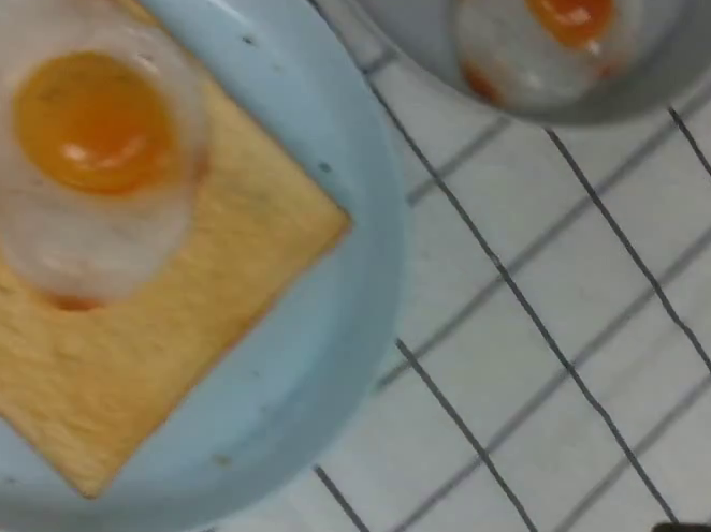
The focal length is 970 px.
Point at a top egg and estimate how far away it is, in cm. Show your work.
Pixel: (546, 16)
Opposite edges: (455, 33), (635, 33)
Size in pixels = 635 - 455 = 180 px
Real size ≈ 6.9 cm
Distance = focal length · real size / size in pixels = 970 · 6.9 / 180 = 37.2 cm
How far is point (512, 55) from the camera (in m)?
0.349
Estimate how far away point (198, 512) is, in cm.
29.9
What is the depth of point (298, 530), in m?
0.317
